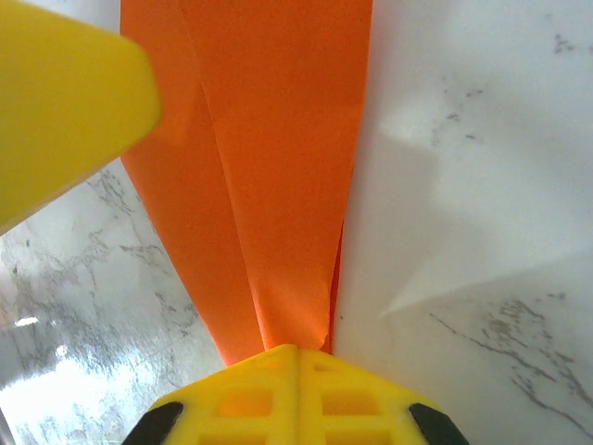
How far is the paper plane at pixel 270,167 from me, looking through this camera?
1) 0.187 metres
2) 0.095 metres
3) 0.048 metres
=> 2) 0.095 metres
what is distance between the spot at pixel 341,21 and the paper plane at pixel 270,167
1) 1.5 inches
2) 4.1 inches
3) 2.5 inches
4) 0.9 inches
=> 1) 1.5 inches
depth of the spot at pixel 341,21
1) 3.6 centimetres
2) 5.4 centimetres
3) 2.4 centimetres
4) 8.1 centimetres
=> 4) 8.1 centimetres
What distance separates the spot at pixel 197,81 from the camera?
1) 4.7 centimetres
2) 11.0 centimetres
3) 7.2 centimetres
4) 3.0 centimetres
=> 2) 11.0 centimetres
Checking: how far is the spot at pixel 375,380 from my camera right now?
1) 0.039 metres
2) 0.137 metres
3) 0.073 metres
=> 3) 0.073 metres
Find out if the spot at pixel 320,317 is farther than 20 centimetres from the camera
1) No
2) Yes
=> 1) No
